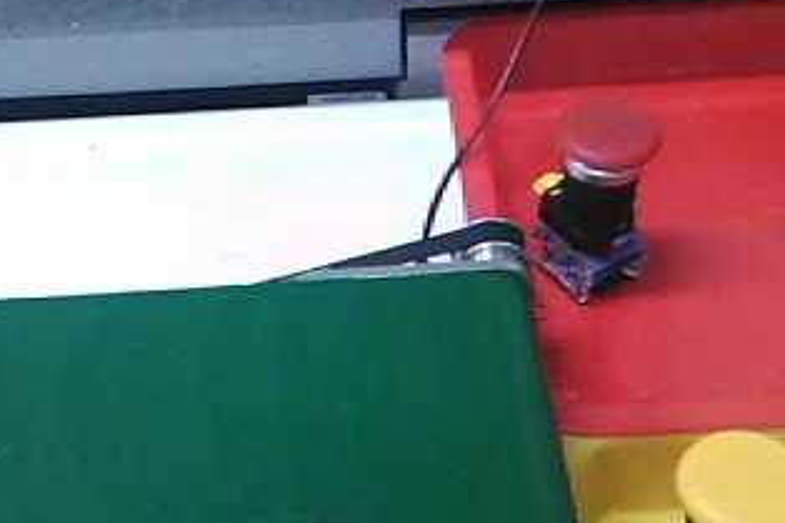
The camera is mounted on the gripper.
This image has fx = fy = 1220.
From the camera's view, does putting your hand on the left side of the red button at (611,133) and pushing move the red button at (611,133) toward the yellow button at (748,491)?

yes

To move the yellow button at (748,491) closer to the middle of the picture, which way would it have to go, right or left?

left

With a dark bar growing down from the image's top, would the yellow button at (748,491) stay uncovered longer than the red button at (611,133)?

yes

